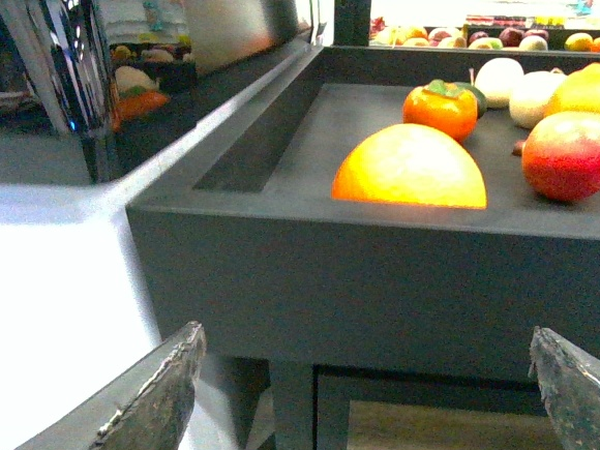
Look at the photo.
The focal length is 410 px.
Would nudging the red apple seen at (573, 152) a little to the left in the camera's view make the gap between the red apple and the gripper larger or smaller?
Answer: smaller
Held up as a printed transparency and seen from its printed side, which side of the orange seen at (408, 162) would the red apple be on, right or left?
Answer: right
